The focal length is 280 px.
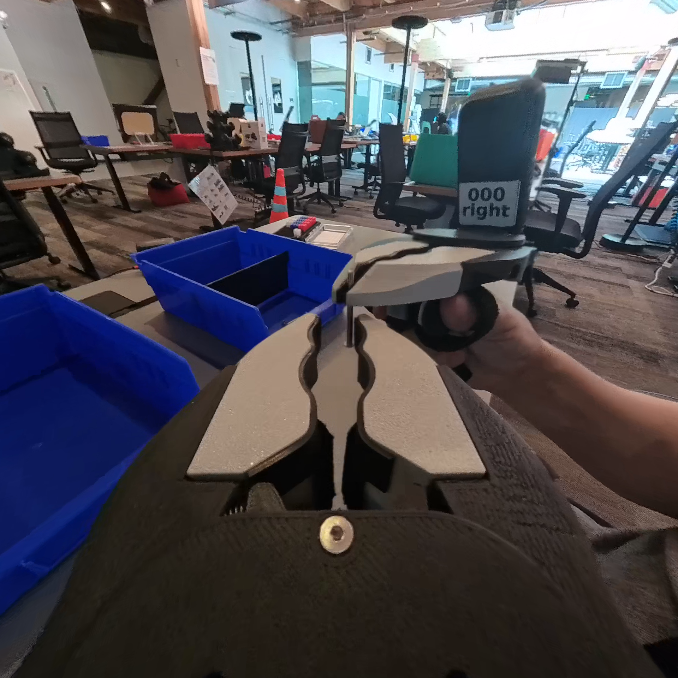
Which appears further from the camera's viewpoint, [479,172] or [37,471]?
[37,471]

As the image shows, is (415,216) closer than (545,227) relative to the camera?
No

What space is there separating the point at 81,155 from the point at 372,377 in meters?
6.09

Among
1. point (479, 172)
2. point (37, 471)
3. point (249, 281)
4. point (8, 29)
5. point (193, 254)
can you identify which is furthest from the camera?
point (8, 29)

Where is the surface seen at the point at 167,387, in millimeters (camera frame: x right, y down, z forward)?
(-177, 50, 294)

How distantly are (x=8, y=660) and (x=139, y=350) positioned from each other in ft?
0.72

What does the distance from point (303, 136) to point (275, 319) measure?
3.06 metres

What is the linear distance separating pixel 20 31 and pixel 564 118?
7520 millimetres

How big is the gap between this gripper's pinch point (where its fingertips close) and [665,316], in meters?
2.82

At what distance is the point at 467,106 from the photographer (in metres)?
0.17

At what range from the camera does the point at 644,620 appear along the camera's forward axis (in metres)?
0.20

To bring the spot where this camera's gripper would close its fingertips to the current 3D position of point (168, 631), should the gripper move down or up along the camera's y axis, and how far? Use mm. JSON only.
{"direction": "down", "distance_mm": 50}

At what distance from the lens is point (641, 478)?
0.772ft

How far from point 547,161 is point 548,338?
7.965ft

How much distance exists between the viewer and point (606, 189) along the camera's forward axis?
157.5cm

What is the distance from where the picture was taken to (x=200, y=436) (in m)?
0.07

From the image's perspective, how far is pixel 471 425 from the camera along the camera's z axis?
0.07m

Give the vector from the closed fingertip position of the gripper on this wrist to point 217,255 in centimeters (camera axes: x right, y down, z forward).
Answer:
(-24.2, -15.7, 42.5)

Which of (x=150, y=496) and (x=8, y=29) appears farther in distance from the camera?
(x=8, y=29)

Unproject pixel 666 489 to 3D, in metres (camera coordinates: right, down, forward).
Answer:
(0.264, 0.122, 0.230)

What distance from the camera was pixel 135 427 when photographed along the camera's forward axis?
313mm

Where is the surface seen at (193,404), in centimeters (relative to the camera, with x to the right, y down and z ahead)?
(-4.1, 1.9, 8.0)

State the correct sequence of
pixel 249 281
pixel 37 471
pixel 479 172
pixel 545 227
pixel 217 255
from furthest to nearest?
1. pixel 545 227
2. pixel 217 255
3. pixel 249 281
4. pixel 37 471
5. pixel 479 172

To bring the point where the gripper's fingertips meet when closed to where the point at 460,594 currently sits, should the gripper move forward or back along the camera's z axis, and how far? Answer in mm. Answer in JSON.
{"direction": "back", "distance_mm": 101}

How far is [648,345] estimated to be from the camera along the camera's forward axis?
164.6 cm

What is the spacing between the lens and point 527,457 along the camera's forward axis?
6.6 cm

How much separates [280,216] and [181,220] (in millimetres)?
1969
